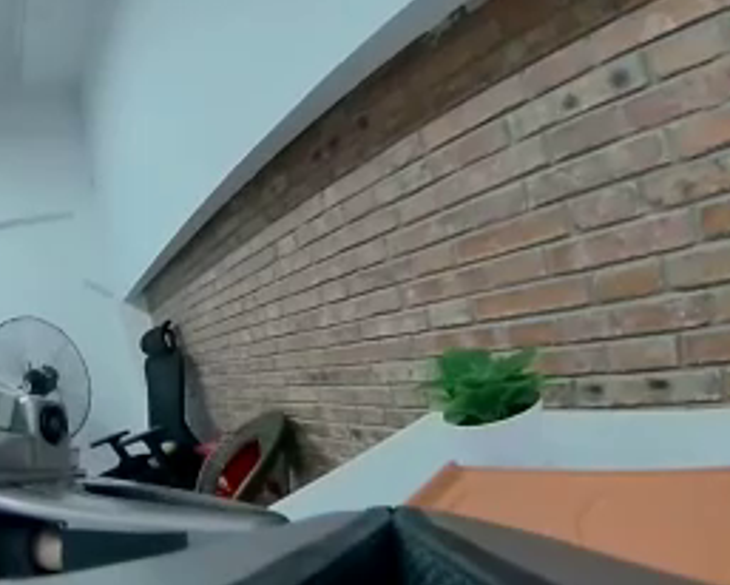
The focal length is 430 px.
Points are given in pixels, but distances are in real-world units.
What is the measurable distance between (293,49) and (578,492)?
3.216ft

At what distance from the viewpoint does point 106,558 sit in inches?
4.59

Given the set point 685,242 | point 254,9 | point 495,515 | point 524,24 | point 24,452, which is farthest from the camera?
point 254,9

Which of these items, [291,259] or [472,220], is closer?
[472,220]

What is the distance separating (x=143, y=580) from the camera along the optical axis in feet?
0.205

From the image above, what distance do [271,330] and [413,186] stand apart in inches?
33.72

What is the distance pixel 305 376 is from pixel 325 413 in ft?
0.466

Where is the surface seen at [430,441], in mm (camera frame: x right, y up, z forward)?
(104, -241, 663)

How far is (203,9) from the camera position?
1196 mm

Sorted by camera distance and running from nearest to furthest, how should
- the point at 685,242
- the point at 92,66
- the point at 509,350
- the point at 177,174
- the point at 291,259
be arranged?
the point at 685,242 → the point at 509,350 → the point at 291,259 → the point at 177,174 → the point at 92,66

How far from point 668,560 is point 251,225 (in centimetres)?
148.2

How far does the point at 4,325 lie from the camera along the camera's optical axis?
2203mm

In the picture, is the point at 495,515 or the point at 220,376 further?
the point at 220,376

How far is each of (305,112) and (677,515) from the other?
1004 millimetres

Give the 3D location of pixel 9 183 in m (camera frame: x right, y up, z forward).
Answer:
(-2.647, 0.815, 2.668)

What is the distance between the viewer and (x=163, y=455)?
2079mm

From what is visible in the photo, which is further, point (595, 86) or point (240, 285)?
point (240, 285)

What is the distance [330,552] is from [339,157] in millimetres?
1064

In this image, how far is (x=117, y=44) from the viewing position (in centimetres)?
199.3

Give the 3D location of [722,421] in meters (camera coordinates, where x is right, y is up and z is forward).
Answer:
(0.414, -0.150, 0.394)

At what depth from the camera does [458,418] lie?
16.88 inches

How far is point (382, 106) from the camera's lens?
3.029ft

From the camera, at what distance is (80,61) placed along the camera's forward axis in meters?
2.727
